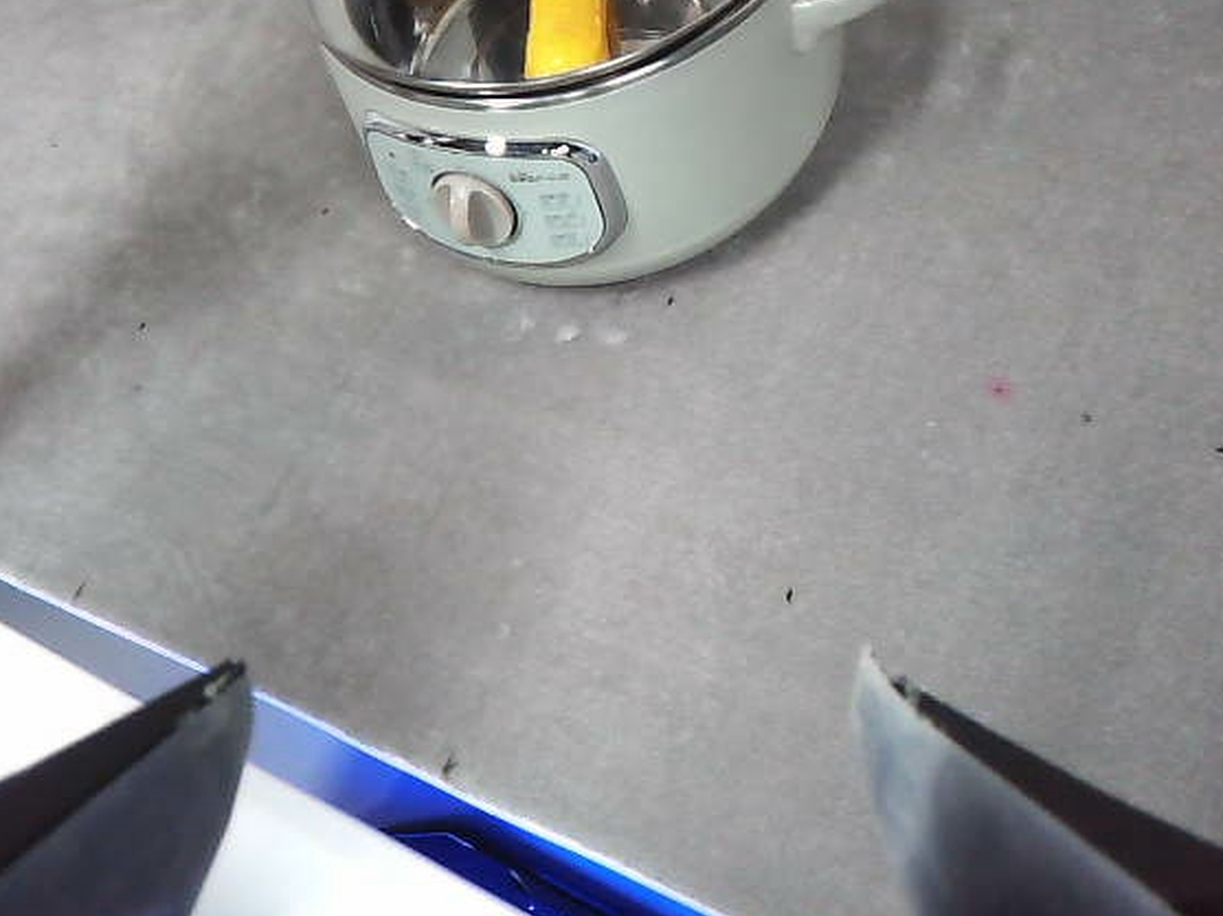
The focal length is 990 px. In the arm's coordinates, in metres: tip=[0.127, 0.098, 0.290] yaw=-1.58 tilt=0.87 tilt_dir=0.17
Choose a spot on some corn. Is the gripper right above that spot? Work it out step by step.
Corn: pixel (569, 20)
Where the gripper would land: (706, 896)
Offset right in the image ≈ -0.038 m
Offset up in the image ≈ 0.378 m
Image right, in the arm's axes = (cos(yaw), sin(yaw)) = (cos(-1.58), sin(-1.58)) = (-0.009, -1.000)
Image up, in the arm's axes = (-sin(yaw), cos(yaw)) = (1.000, -0.009)
Move = offset right × image right + offset up × image up = -0.038 × (-0.009, -1.000) + 0.378 × (1.000, -0.009) = (0.378, 0.035) m
New position = tip + move = (0.127, 0.098) + (0.378, 0.035) = (0.505, 0.133) m
Distance to move = √(0.378² + 0.035²) = 0.380 m
Lined up (within 0.02 m)? 0.380 ≥ 0.02, so no
